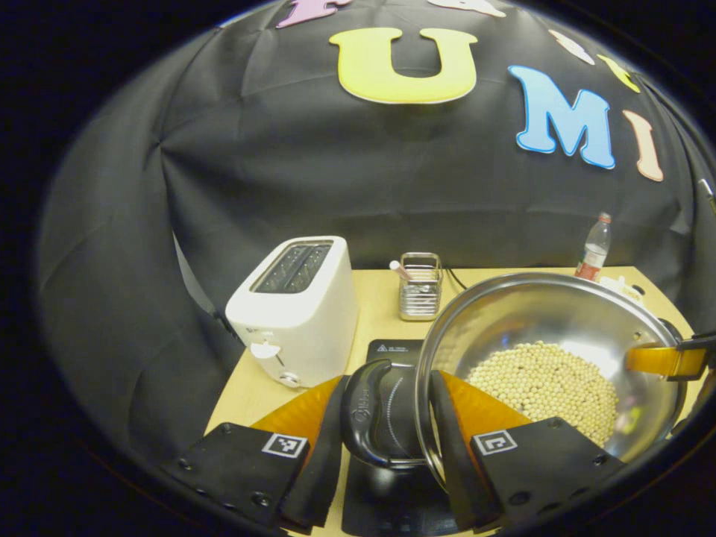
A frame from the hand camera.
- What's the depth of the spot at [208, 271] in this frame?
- 657 mm
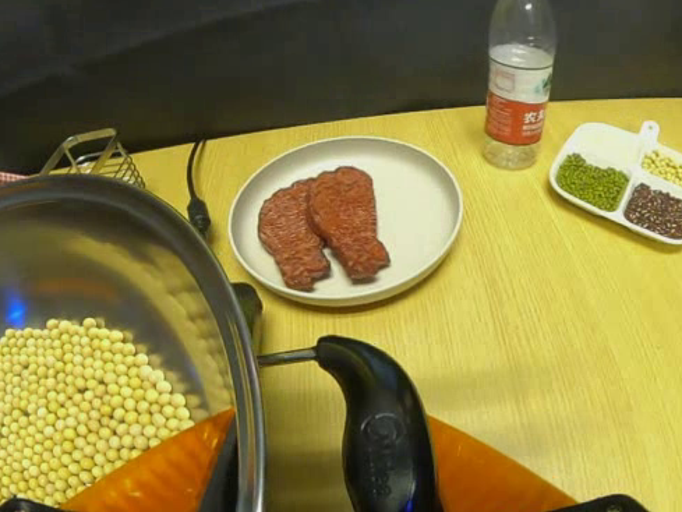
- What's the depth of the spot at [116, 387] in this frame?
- 171 mm
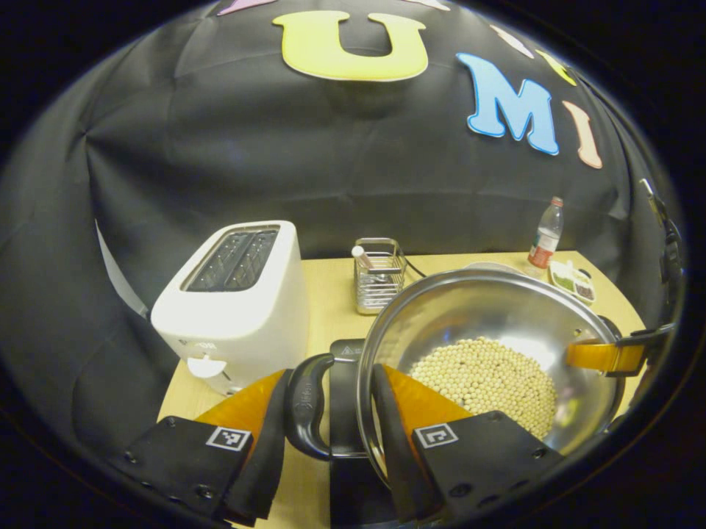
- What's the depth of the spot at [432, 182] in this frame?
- 469 mm
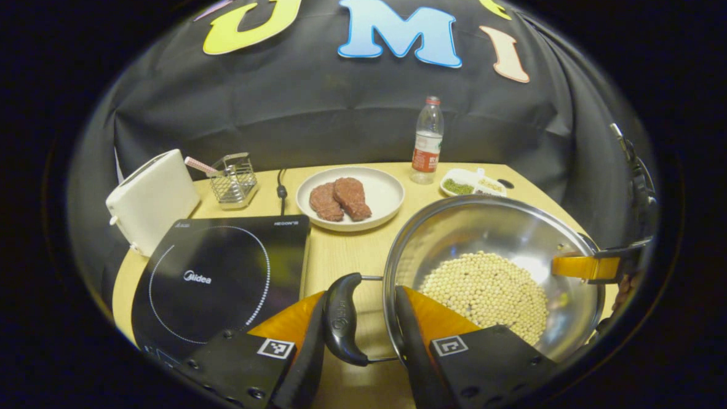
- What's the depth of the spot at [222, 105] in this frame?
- 361 mm
